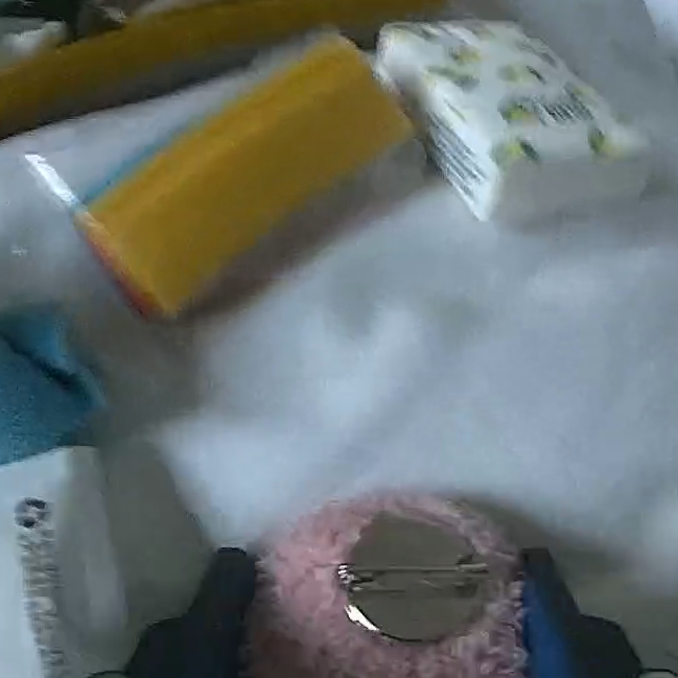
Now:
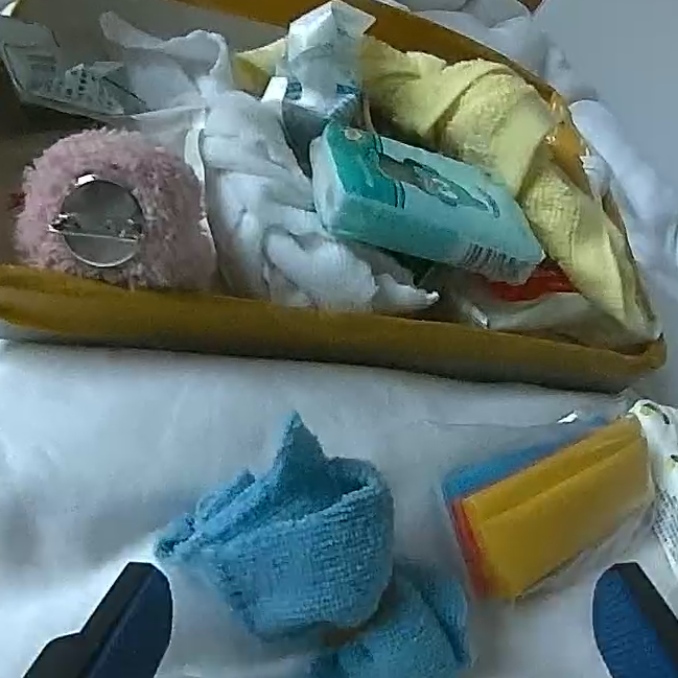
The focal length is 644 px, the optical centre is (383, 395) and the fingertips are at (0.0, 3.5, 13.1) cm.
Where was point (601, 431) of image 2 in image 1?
[286, 73]
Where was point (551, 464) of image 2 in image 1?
[200, 134]
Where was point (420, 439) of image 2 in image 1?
[57, 173]
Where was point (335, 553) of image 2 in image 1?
out of view
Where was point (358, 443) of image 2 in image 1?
out of view
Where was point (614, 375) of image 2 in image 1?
[376, 20]
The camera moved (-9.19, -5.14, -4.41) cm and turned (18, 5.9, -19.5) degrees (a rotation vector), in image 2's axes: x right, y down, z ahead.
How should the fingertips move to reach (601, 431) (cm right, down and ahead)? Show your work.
In image 1: (286, 73)
Lens distortion: large, but it has little effect on this depth
Without the rotation = (286, 73) rotated by (-18, -5.9, 19.5) degrees = (303, 270)
Shift in x = 303 - 601 = -298 px
Pixels from centre = 303 - 383 = -80 px
Depth = (focal length · move right - pixels from centre · move ahead) / shift = (644 · (-9.19) - (-80) · (-4.41)) / (-298) = (-5918.36 - 352.8) / (-298) = -6271.16 / (-298) = 21.0 cm
Right of the camera ≈ 7.4 cm
Down from the camera ≈ 1.2 cm
Offset = (right, down, depth) - fingertips = (7.4, 1.2, 21.0) - (0.0, 3.5, 13.1) = (7.4, -2.3, 7.9) cm
Between the fingers? no
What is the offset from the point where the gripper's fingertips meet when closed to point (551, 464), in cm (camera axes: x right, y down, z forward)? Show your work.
In image 1: (200, 134)
Lens distortion: large, but it has little effect on this depth
Without the rotation = (200, 134) rotated by (-18, -5.9, 19.5) degrees = (206, 289)
Shift in x = 206 - 551 = -345 px
Pixels from centre = 206 - 383 = -177 px
Depth = (focal length · move right - pixels from centre · move ahead) / shift = (644 · (-9.19) - (-177) · (-4.41)) / (-345) = (-5918.36 - 780.57) / (-345) = -6698.93 / (-345) = 19.4 cm
Right of the camera = (x - centre x) · depth / focal length = (551 - 383) · 19.4 / 644 = 5.1 cm
Down from the camera = (y - centre y) · depth / focal length = (464 - 395) · 19.4 / 644 = 2.1 cm
Offset = (right, down, depth) - fingertips = (5.1, 2.1, 19.4) - (0.0, 3.5, 13.1) = (5.1, -1.4, 6.3) cm
Between the fingers? no
